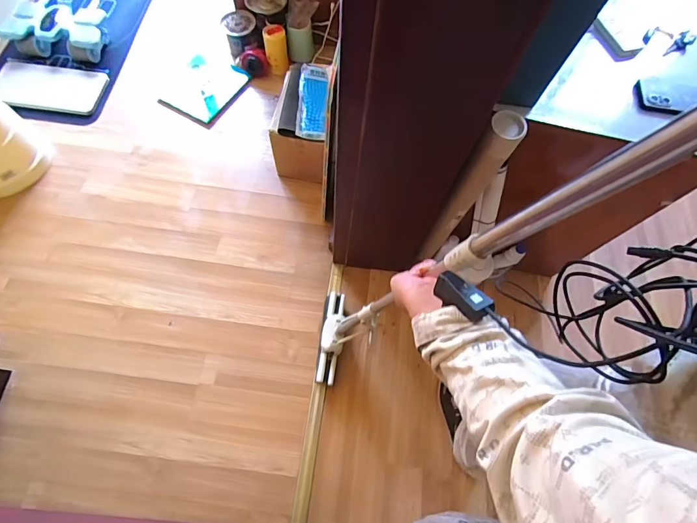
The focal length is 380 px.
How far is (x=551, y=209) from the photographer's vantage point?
1.052 ft

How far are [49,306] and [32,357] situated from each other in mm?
146

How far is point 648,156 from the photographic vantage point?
0.245 metres

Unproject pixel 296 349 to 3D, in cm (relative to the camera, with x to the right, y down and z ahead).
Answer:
(-14.7, 24.8, 108.3)

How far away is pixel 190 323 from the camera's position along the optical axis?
3.622 ft

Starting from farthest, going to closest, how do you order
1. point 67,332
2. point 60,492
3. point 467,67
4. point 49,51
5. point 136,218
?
point 49,51 > point 136,218 > point 67,332 > point 60,492 > point 467,67

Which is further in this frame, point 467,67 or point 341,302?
point 341,302

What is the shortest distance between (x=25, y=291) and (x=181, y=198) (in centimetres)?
52.0

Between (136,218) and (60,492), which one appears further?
(136,218)

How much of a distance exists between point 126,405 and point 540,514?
105.1 centimetres

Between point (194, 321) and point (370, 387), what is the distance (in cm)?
53.6

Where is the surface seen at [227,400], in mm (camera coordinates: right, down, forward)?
(-322, 370, 1021)

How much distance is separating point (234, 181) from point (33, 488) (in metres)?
0.988

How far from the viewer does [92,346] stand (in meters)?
1.066

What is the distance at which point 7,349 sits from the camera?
106.2 centimetres

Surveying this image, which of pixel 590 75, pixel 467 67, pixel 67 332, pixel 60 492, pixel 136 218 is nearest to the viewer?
pixel 467 67

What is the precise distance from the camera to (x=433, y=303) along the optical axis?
0.469 meters

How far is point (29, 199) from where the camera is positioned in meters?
1.251

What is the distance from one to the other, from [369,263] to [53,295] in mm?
944

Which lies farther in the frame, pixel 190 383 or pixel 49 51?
pixel 49 51

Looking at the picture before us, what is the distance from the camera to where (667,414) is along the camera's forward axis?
0.402 m

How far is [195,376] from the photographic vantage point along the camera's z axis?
1042 mm

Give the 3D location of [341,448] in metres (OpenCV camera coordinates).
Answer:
(-0.016, 0.466, 0.955)
